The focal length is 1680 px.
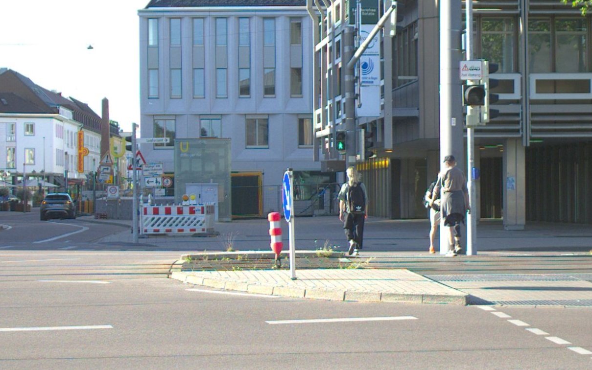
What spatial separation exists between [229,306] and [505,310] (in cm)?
288

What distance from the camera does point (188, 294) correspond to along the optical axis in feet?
62.7

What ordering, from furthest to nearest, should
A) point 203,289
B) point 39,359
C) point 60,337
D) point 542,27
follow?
point 542,27 > point 203,289 > point 60,337 > point 39,359

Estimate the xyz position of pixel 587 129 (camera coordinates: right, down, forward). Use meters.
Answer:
(9.62, -1.82, 55.56)

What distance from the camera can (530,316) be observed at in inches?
654

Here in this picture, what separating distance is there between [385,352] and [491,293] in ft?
17.5

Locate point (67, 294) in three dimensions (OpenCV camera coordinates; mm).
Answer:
(-2633, 1249, 19268)

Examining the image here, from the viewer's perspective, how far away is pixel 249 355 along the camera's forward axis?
542 inches

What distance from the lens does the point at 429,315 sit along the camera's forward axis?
16.7m

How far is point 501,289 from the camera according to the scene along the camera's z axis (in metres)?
19.7

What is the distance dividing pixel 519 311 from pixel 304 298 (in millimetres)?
2649

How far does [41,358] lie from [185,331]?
2223 millimetres

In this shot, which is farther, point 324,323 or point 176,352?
point 324,323

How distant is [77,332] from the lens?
604 inches

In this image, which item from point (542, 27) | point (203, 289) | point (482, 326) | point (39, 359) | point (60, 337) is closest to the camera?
point (39, 359)

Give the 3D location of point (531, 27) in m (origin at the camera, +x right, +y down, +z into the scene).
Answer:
(7.85, -5.21, 56.01)

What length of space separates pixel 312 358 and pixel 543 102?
42.2 m

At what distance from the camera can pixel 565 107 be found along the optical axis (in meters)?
54.9

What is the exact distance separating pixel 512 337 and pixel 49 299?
228 inches

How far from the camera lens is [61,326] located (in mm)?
15753

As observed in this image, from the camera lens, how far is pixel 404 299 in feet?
60.1

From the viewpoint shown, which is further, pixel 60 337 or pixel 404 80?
pixel 404 80

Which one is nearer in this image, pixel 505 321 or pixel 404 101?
pixel 505 321
